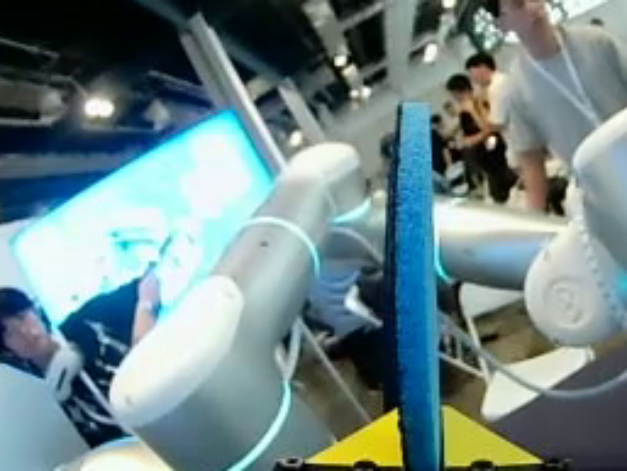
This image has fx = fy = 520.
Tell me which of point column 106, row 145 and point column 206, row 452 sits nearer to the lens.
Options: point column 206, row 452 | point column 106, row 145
point column 206, row 452
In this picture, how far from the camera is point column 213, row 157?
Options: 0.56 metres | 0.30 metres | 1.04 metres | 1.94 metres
1.94 metres
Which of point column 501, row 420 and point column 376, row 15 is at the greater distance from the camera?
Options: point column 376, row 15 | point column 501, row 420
point column 376, row 15
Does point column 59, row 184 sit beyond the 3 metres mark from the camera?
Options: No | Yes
Yes
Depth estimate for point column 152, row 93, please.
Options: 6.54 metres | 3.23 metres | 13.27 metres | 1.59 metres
6.54 metres
